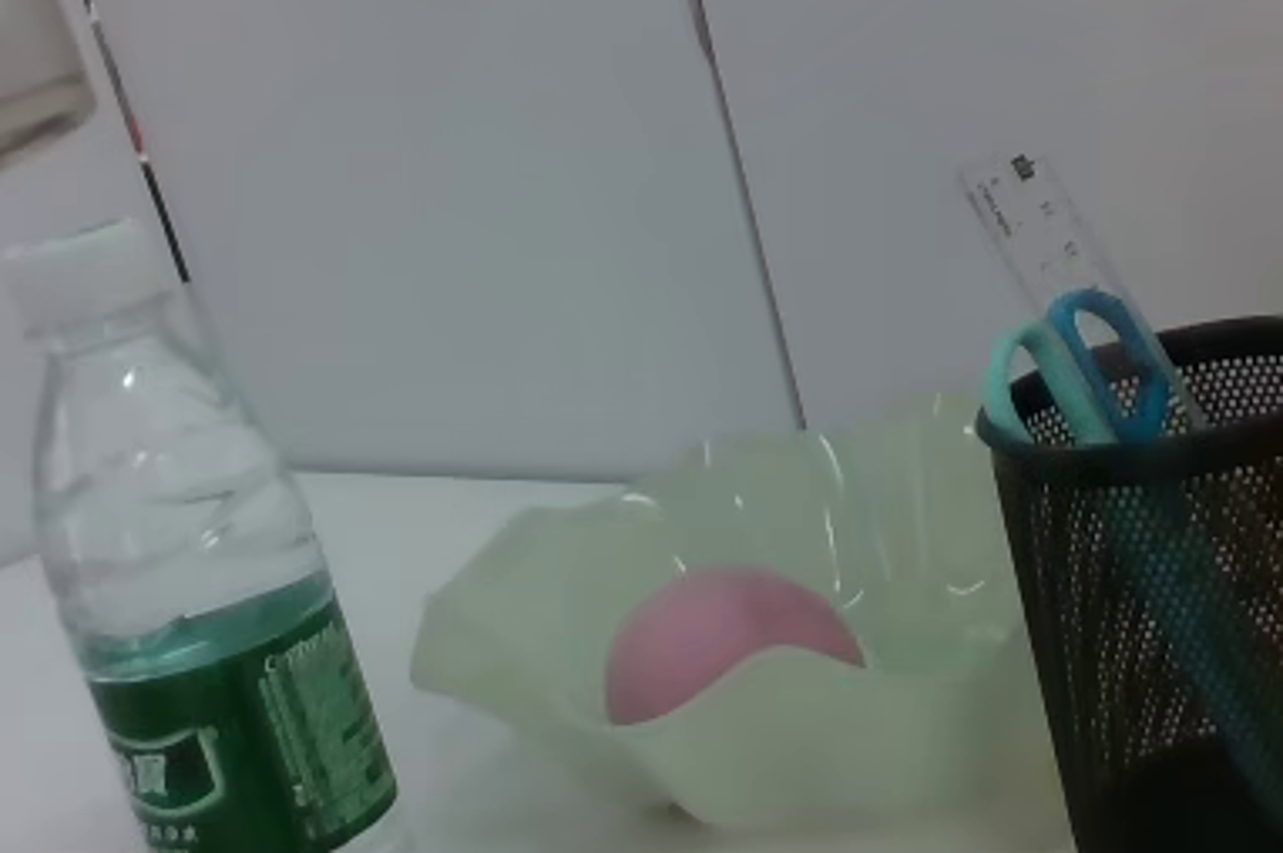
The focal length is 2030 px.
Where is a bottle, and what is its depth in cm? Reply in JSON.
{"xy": [176, 525], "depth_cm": 45.9}
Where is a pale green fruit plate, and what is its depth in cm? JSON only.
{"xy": [878, 512], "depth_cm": 63.2}
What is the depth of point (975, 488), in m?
0.62
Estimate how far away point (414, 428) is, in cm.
93.7
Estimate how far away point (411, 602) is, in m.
0.76
